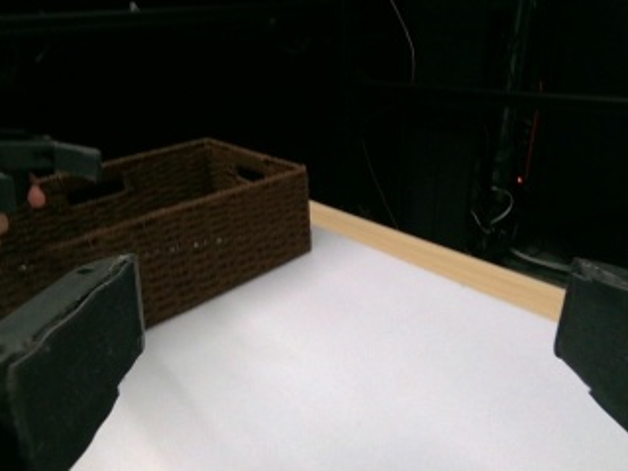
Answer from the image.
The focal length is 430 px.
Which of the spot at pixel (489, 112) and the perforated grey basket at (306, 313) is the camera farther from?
No perforated grey basket in this image
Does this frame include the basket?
Yep
